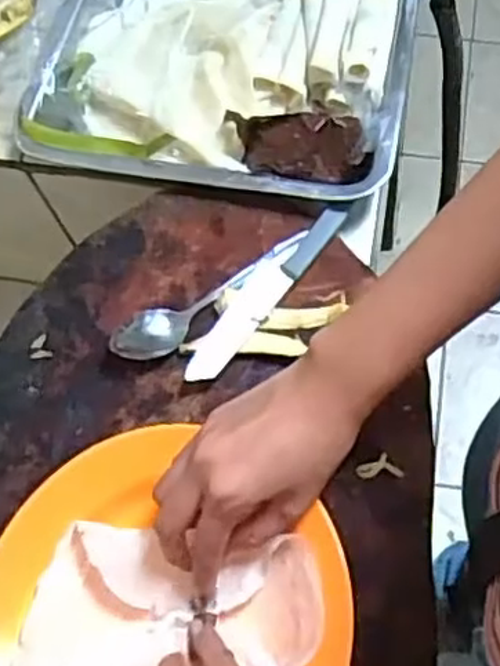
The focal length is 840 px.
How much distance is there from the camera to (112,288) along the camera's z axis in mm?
623

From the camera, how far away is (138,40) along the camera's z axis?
703mm

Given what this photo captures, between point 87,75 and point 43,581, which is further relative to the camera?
point 87,75

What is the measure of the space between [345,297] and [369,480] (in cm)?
12.7

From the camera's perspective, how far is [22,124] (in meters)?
0.66

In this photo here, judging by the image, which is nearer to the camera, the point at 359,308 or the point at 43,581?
the point at 359,308

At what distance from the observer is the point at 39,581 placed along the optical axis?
1.753 feet

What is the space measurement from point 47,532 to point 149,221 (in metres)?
0.23

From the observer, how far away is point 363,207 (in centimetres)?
62.8

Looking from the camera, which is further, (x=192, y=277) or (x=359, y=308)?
(x=192, y=277)

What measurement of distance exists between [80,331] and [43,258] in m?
0.30

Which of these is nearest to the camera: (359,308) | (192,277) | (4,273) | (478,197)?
(478,197)

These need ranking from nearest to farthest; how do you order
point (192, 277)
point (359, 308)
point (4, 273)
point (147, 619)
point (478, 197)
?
point (478, 197) < point (359, 308) < point (147, 619) < point (192, 277) < point (4, 273)

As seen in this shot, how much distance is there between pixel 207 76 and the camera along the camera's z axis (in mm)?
670

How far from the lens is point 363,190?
61.3 centimetres

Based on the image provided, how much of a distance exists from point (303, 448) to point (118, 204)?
0.35 meters

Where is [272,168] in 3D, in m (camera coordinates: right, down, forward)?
(0.017, -0.128, 0.638)

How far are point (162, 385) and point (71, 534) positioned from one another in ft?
0.36

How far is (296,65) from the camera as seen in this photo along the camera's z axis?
64.9 centimetres

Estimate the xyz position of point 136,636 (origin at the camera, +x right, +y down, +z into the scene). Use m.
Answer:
(-0.062, 0.167, 0.524)

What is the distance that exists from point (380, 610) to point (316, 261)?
0.23 metres

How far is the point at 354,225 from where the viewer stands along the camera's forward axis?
63.7 cm

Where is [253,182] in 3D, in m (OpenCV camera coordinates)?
(0.002, -0.114, 0.621)
